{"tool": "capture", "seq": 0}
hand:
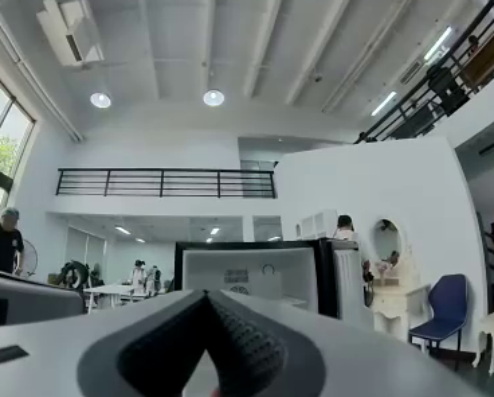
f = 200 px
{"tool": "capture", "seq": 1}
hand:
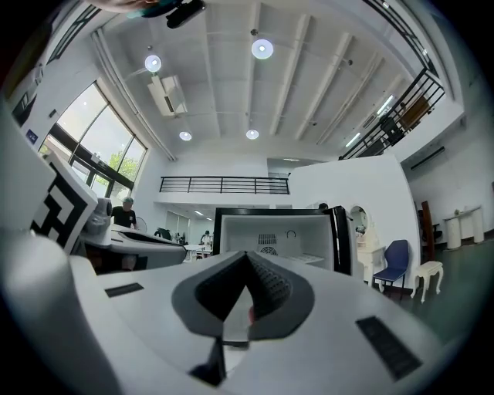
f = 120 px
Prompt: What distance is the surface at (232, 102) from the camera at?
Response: 3.54 m

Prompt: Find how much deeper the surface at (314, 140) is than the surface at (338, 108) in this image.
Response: 1.85 m

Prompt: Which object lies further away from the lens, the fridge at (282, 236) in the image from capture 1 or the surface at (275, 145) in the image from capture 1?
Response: The surface at (275, 145) in the image from capture 1

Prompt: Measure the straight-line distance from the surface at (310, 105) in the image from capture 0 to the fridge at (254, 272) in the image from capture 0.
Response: 6.26 m

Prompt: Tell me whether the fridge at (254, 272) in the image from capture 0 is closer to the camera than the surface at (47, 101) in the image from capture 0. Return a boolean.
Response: True

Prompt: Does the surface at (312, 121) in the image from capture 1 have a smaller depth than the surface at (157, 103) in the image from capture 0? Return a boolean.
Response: True

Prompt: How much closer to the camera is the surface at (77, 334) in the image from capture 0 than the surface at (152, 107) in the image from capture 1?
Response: 2.78 m

